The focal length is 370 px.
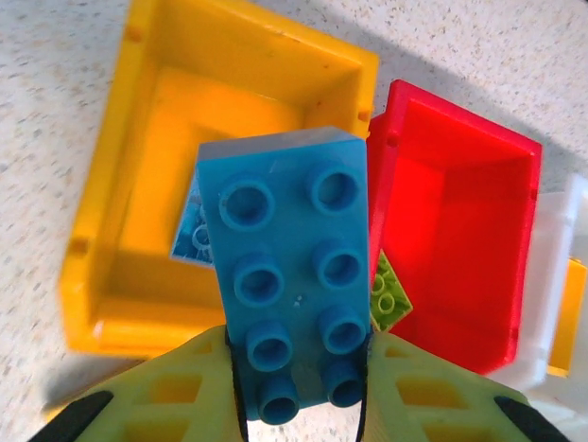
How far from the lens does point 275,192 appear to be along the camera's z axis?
70 mm

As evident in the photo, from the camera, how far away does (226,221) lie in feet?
0.218

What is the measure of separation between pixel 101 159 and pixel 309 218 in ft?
0.362

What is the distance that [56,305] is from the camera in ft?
0.670

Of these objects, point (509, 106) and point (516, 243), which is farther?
point (509, 106)

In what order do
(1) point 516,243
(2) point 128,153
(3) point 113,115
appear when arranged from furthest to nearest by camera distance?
(1) point 516,243, (2) point 128,153, (3) point 113,115

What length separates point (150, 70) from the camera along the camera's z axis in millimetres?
188

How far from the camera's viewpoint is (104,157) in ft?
0.479

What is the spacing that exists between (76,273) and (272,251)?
0.105 metres

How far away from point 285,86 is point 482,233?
0.165 metres

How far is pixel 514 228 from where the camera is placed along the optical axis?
0.232 m

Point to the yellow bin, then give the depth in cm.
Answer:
[164,106], 22.4 cm

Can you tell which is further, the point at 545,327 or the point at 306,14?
the point at 306,14

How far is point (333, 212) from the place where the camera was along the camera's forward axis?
0.070 m

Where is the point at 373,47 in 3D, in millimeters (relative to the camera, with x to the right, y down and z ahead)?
(62, -135, 284)

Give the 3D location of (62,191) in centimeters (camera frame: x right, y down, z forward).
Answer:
(-13.1, -1.7, 20.7)

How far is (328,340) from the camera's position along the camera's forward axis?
3.09 inches

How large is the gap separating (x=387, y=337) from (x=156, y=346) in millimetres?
146

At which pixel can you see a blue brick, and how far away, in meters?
(287,267), 0.076 meters
